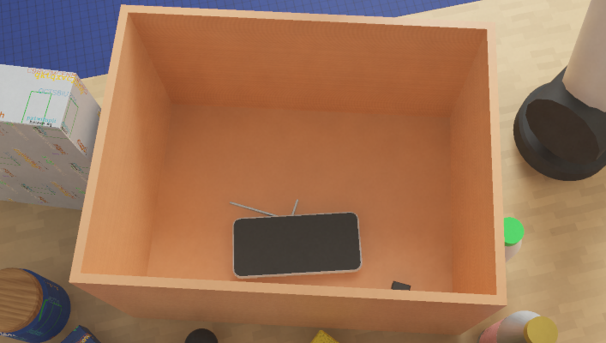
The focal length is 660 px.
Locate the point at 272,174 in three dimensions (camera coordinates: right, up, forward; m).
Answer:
(-0.041, -0.004, 0.872)

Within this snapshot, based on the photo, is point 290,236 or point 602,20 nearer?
point 602,20

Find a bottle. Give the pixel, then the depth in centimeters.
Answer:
(519,339), 65.2 centimeters

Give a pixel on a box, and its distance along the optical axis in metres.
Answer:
(28, 133), 0.625 metres

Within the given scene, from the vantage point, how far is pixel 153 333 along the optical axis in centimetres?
80.6

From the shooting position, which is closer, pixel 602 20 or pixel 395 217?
pixel 602 20

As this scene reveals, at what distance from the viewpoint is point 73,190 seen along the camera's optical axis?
0.79 metres

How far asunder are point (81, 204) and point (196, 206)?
143 mm

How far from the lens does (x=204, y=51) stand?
777 millimetres

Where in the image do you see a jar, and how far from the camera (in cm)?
[22,305], 72.7 cm

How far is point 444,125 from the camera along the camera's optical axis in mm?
890

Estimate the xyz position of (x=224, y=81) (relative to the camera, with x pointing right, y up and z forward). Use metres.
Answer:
(-0.100, 0.114, 0.843)

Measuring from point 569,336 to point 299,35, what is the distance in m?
0.48

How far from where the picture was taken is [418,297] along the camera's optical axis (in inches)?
23.36

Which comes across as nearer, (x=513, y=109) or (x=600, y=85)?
(x=600, y=85)

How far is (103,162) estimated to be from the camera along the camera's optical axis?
0.66 meters

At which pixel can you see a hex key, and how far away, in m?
[261, 211], 0.851 m

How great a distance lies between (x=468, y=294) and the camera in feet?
1.95

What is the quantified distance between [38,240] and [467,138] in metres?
0.55

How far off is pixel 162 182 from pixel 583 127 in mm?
526

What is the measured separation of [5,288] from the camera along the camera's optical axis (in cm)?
73.4
